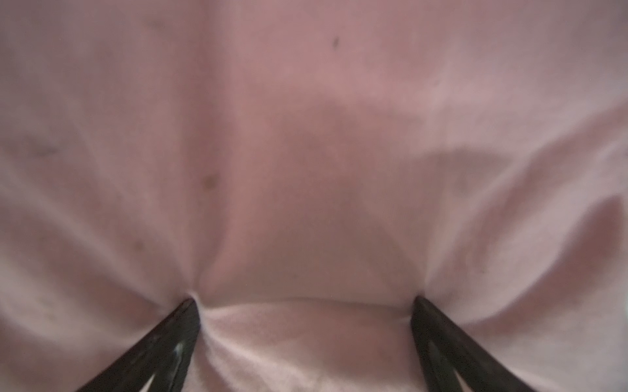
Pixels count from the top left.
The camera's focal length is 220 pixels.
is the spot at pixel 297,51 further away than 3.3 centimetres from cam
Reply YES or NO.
YES
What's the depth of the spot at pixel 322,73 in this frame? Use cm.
8 centimetres
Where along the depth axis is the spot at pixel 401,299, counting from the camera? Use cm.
9 centimetres
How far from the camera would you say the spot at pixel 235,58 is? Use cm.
8 centimetres
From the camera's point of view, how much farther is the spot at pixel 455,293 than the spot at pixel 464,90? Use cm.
2 centimetres
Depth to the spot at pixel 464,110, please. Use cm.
8 centimetres
